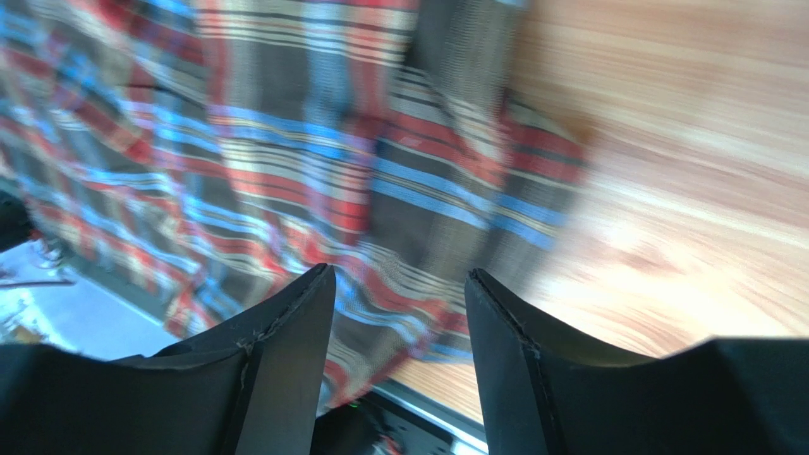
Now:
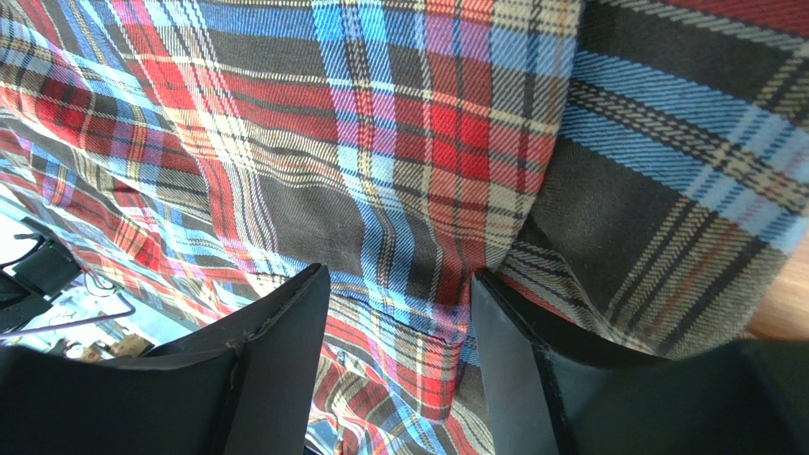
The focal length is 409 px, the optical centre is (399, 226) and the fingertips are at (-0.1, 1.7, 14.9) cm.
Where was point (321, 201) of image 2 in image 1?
[287, 57]
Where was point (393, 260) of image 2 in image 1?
[328, 99]
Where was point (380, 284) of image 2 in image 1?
[319, 125]
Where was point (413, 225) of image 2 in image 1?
[343, 70]
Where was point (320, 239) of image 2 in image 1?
[281, 92]
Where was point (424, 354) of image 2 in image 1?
[347, 180]
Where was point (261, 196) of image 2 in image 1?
[253, 60]
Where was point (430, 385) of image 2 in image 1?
[351, 209]
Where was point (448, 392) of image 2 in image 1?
[366, 216]
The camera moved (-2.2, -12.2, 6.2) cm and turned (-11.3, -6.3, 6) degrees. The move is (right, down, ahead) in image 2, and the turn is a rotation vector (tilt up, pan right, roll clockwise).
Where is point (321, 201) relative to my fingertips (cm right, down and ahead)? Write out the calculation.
In image 1: (287, 57)
Lens distortion: small
With the camera's turn undone = (287, 57) rotated by (11.3, 6.3, -6) degrees = (302, -29)
Shift in y = -29 - 201 = -230 px
Pixels from centre = -29 - 226 = -255 px
Depth = (focal length * move down - pixels from centre * move ahead) / shift = (409 * (-12.2) - (-255) * 6.2) / (-230) = (-4989.8 - (-1581)) / (-230) = -3408.8 / (-230) = 14.8 cm
Right of the camera = (x - centre x) * depth / focal length = (321 - 399) * 14.8 / 409 = -2.8 cm
Down from the camera = (y - centre y) * depth / focal length = (201 - 226) * 14.8 / 409 = -0.9 cm
From the fingertips = (right, down, depth) - fingertips = (-2.8, -0.9, 14.8) - (-0.1, 1.7, 14.9) = (-2.7, -2.6, -0.1) cm
If I closed now, would that point be between the fingertips? no
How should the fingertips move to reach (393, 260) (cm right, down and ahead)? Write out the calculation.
In image 1: (328, 99)
Lens distortion: small
With the camera's turn undone = (328, 99) rotated by (11.3, 6.3, -6) degrees = (352, 13)
Shift in y = 13 - 260 = -247 px
Pixels from centre = 13 - 226 = -213 px
Depth = (focal length * move down - pixels from centre * move ahead) / shift = (409 * (-12.2) - (-213) * 6.2) / (-247) = (-4989.8 - (-1320.6)) / (-247) = -3669.2 / (-247) = 14.9 cm
Right of the camera = (x - centre x) * depth / focal length = (393 - 399) * 14.9 / 409 = -0.2 cm
Down from the camera = (y - centre y) * depth / focal length = (260 - 226) * 14.9 / 409 = 1.2 cm
From the fingertips = (right, down, depth) - fingertips = (-0.2, 1.2, 14.9) - (-0.1, 1.7, 14.9) = (-0.1, -0.5, 0.0) cm
If I closed now, would that point be between the fingertips? yes
